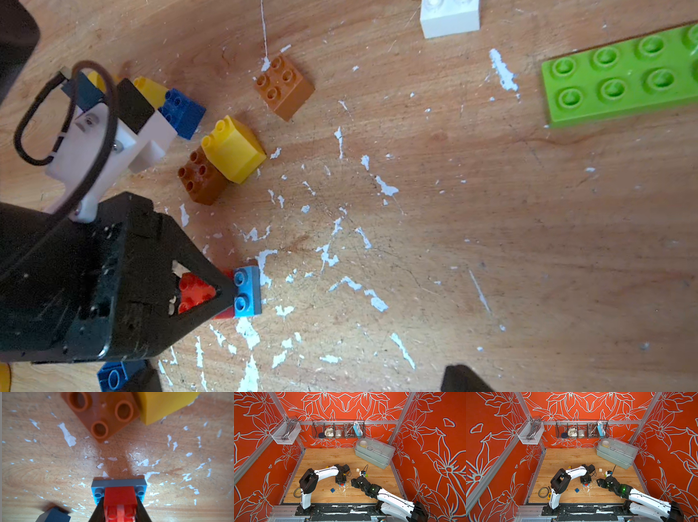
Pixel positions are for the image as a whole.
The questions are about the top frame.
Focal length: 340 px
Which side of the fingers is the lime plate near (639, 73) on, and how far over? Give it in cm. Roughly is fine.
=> right: 16 centimeters
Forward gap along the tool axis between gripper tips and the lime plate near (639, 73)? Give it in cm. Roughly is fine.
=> 10 centimeters
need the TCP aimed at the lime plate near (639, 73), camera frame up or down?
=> up
